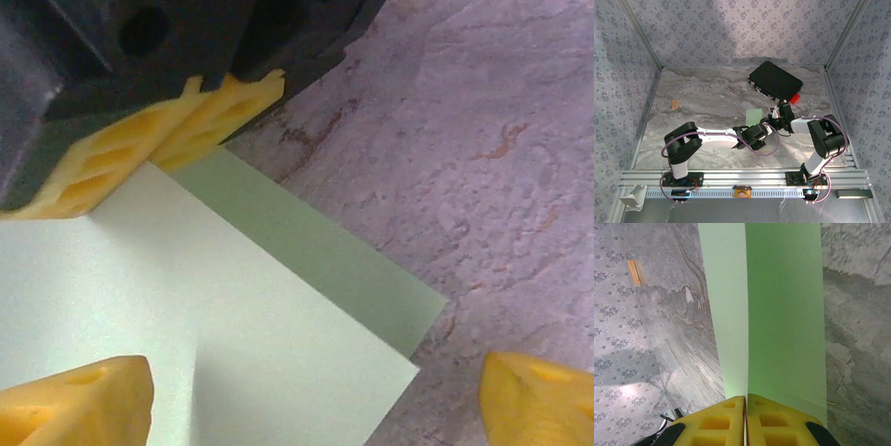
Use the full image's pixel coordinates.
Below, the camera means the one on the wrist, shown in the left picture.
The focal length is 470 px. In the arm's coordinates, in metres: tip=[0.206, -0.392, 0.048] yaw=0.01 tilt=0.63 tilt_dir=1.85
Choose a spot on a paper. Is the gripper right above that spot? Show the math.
Paper: at (217, 323)
Where the gripper would land: (314, 379)
Error right in the picture ~ -0.022 m
Error up in the picture ~ 0.011 m
Picture right, in the arm's axes = (cos(yaw), sin(yaw)) = (cos(0.01), sin(0.01)) = (1.000, 0.010)
Picture up, in the arm's axes = (-sin(yaw), cos(yaw)) = (-0.010, 1.000)
Move = error right * picture right + error up * picture up = -0.022 * (1.000, 0.010) + 0.011 * (-0.010, 1.000) = (-0.022, 0.011) m
Target = tip + move = (0.206, -0.392) + (-0.022, 0.011) = (0.184, -0.381) m
Length of the move = sqrt((-0.022)**2 + 0.011**2) = 0.025 m
Lined up (within 0.02 m)? 0.025 >= 0.02, so no
